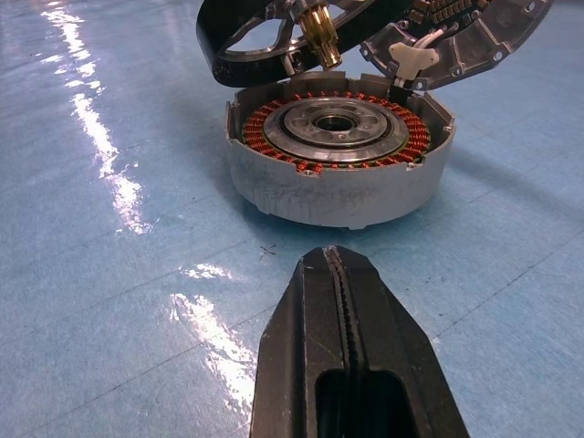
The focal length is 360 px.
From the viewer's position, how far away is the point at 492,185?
0.559 ft

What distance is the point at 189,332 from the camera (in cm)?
11.7

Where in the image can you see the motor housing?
(343, 169)

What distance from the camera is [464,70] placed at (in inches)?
6.10

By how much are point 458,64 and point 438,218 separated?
0.068 m

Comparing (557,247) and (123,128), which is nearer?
(557,247)

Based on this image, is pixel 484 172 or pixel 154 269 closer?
pixel 154 269

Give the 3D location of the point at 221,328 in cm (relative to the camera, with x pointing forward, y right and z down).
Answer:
(11.8, -2.2, 3.6)

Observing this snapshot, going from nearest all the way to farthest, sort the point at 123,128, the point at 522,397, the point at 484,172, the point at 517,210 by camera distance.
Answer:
the point at 522,397 → the point at 517,210 → the point at 484,172 → the point at 123,128

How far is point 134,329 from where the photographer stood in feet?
0.388

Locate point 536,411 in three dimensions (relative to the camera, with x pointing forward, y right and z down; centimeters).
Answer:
(9.7, 6.7, 5.3)

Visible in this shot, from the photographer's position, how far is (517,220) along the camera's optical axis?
0.151 meters

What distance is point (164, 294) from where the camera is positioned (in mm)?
129

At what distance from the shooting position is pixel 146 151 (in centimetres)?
20.4

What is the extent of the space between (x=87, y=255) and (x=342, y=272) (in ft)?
0.367

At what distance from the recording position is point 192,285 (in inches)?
5.16
